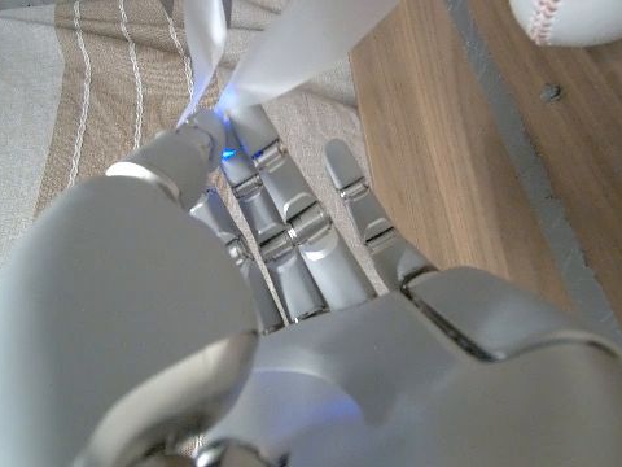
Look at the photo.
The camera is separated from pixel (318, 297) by 10.8 centimeters.
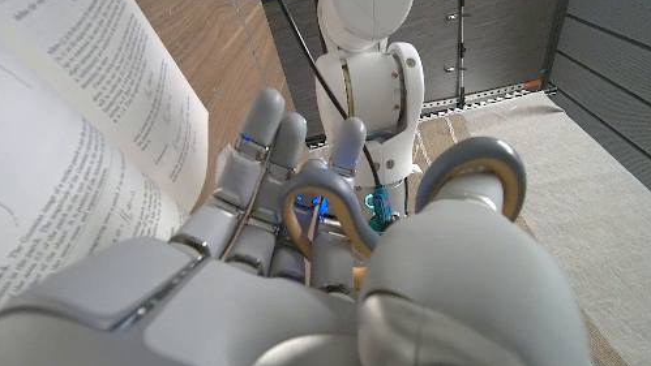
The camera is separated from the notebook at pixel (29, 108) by 13.7 centimeters.
